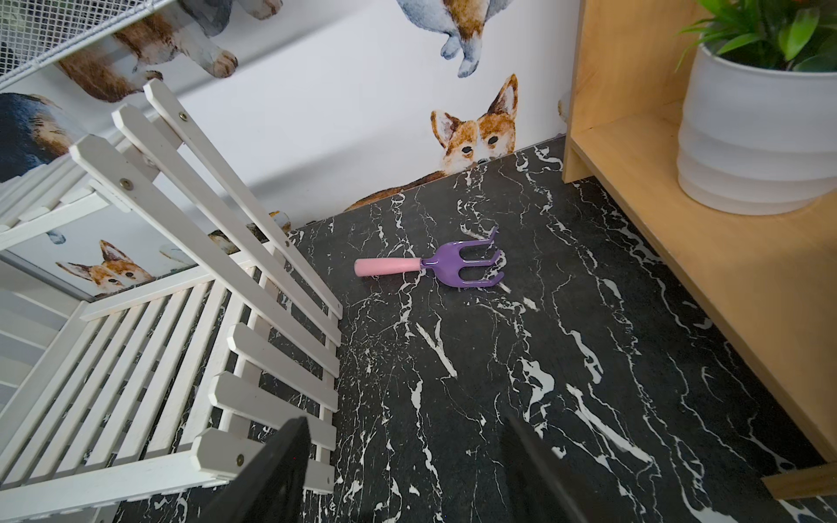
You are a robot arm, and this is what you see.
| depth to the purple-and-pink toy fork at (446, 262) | 40.1 cm |
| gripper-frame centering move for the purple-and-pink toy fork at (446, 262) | right 5.2 cm / down 8.8 cm |
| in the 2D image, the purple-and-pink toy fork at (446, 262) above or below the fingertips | above |
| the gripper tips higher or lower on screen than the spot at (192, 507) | higher |
